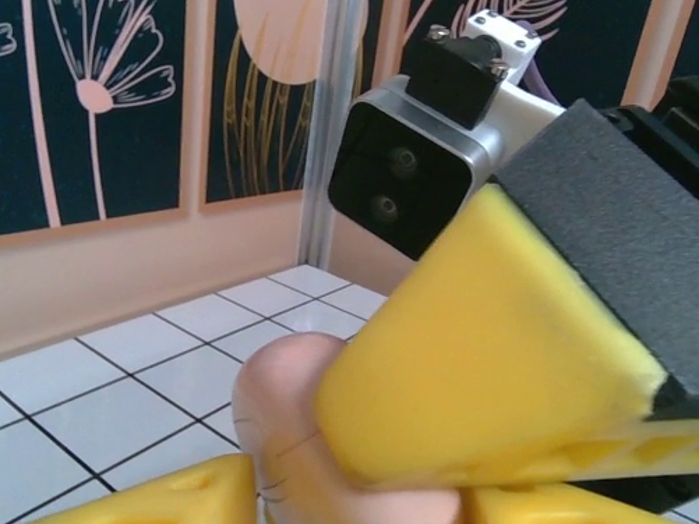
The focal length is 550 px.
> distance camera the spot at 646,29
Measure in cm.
63.7 cm.
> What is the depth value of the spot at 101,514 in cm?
6.9 cm.
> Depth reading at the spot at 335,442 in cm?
7.3 cm.
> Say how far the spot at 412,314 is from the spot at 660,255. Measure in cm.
3.3 cm.
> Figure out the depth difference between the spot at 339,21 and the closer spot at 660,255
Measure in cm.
76.6 cm.
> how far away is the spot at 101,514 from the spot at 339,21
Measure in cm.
86.3 cm.
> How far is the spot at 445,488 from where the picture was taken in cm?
7.4 cm.
